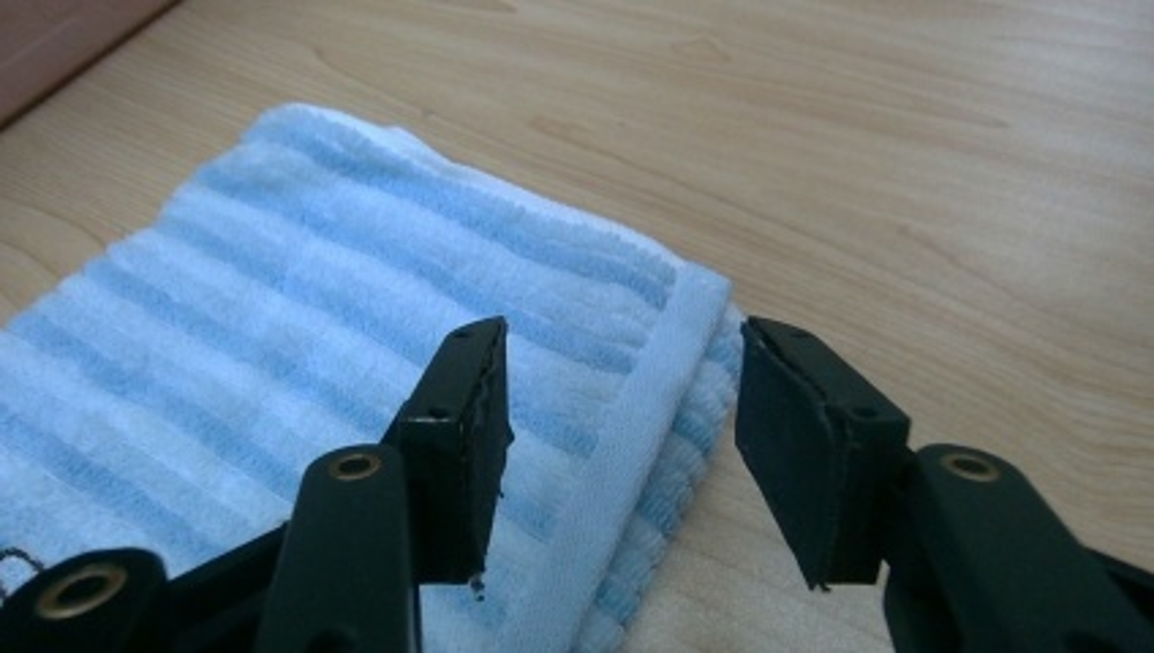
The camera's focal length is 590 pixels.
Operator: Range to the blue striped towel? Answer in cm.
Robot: 12.6
